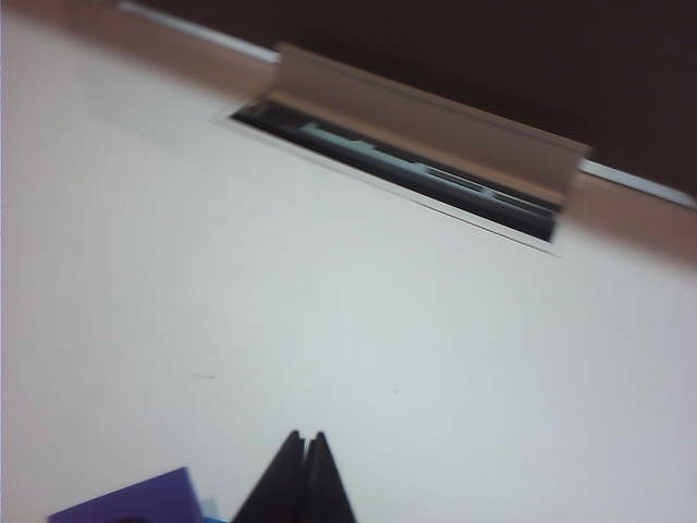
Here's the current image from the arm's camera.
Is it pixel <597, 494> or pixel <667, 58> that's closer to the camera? pixel <597, 494>
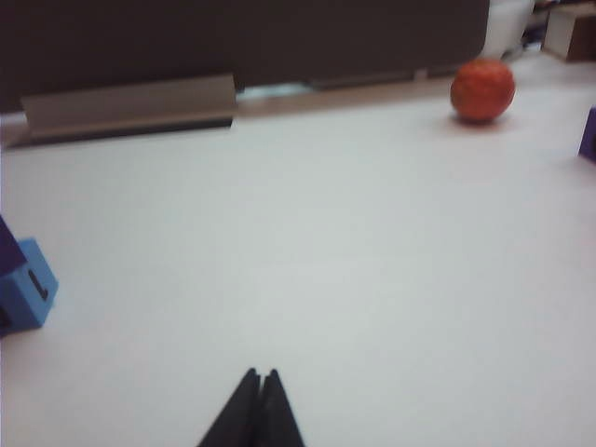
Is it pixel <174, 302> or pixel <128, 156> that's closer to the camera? pixel <174, 302>
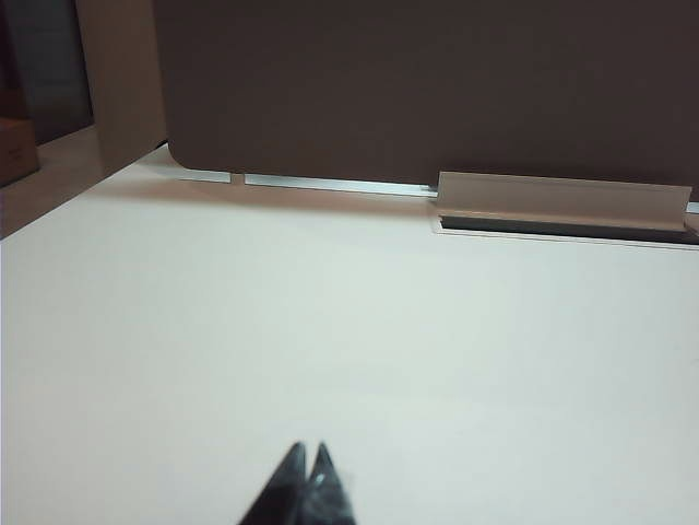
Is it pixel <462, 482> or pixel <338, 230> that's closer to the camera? pixel <462, 482>
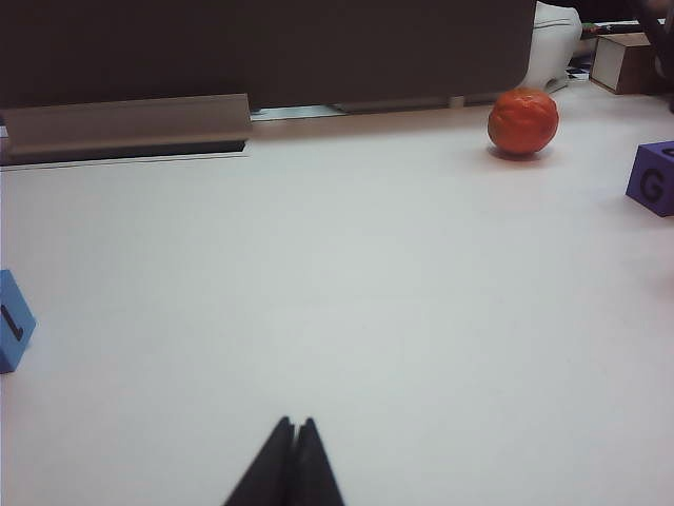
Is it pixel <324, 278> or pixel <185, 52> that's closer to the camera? pixel <324, 278>
